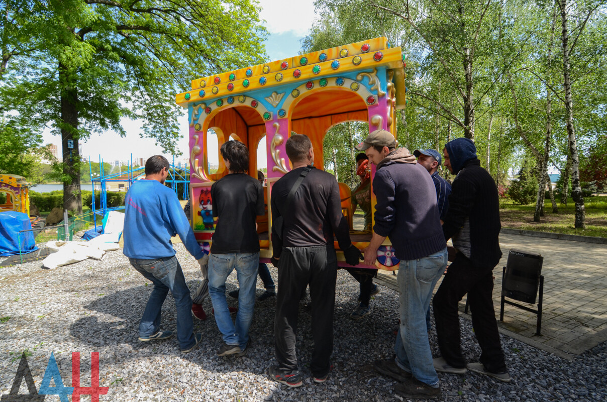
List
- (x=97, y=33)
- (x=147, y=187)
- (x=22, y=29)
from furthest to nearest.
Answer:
(x=97, y=33) → (x=22, y=29) → (x=147, y=187)

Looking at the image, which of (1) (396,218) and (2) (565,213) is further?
(2) (565,213)

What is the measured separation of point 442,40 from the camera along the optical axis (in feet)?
34.2

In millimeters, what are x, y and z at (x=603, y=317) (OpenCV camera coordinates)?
(3824, 1484, 3781)

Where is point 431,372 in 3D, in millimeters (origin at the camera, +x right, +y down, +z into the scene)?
(1002, 1344, 2322)

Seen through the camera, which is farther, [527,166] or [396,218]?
[527,166]

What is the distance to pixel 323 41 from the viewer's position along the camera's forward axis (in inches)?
710

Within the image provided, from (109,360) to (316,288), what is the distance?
2.29 metres

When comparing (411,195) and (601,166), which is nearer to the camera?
(411,195)

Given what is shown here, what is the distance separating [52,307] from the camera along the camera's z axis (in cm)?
455

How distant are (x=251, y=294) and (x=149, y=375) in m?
1.14

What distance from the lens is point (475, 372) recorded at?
2637mm

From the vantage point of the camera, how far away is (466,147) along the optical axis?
2590mm

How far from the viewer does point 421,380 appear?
2338mm

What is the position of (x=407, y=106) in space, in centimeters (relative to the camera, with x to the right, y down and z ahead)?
(497, -454, 1421)

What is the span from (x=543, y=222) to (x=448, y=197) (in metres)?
12.9

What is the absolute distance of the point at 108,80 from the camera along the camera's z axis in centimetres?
1188

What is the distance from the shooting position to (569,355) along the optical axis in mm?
2906

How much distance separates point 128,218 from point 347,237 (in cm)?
215

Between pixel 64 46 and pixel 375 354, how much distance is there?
42.1 ft

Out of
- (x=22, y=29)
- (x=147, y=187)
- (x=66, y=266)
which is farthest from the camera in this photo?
(x=22, y=29)

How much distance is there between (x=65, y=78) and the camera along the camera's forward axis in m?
11.1

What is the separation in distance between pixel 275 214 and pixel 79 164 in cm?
1349
